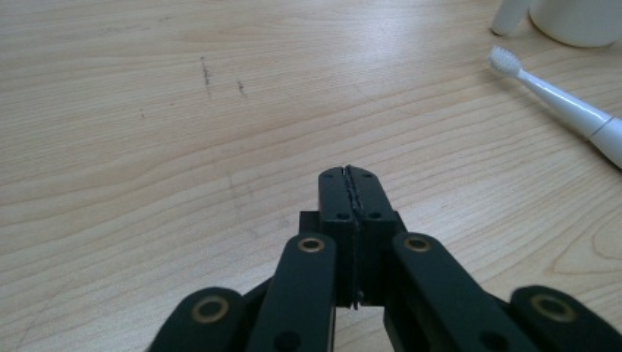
Q1. Give the depth of the spot at pixel 148,228 relative to the camera. (Unit: centimetres)
A1. Close to 16.0 cm.

Q2. From the camera's point of view, is the spot at pixel 138,273 or the spot at pixel 448,62 farther away?
A2. The spot at pixel 448,62 is further.

Q3. Less than 12 cm from the camera: is that where the spot at pixel 410,298 is?
A3. Yes.

Q4. Is the distance from the camera to the spot at pixel 380,280 greater than the distance to the spot at pixel 97,143?
A4. No.

